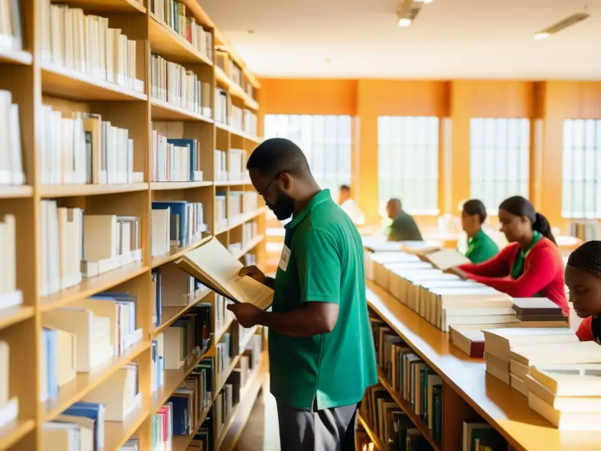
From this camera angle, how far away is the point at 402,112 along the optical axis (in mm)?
11570

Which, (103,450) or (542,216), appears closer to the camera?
(103,450)

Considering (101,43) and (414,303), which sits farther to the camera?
(414,303)

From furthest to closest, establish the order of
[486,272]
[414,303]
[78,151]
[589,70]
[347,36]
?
[589,70] → [347,36] → [486,272] → [414,303] → [78,151]

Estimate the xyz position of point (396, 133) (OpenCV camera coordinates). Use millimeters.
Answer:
(1683, -1611, 11914)

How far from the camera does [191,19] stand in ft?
12.7

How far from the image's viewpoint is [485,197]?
12133 mm

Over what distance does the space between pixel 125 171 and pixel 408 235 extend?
227 inches

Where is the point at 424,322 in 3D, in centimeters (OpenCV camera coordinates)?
(70, 54, 382)

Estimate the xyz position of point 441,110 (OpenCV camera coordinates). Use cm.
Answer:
(242, -199, 1170)

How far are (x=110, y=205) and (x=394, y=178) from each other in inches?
375

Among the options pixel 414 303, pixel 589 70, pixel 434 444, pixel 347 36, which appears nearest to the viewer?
pixel 434 444

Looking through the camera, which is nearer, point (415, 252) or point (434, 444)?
point (434, 444)

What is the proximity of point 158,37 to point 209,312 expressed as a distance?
1.71 m

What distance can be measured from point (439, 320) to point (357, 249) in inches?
46.2

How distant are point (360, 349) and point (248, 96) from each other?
4.93 metres

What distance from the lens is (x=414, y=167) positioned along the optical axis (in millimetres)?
12031

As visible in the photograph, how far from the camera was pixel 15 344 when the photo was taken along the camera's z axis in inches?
69.8

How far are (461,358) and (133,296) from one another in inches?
57.2

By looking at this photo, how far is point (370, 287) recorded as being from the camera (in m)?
5.22

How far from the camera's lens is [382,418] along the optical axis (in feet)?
14.3

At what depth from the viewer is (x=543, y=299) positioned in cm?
350

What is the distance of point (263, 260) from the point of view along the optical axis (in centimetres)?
1084
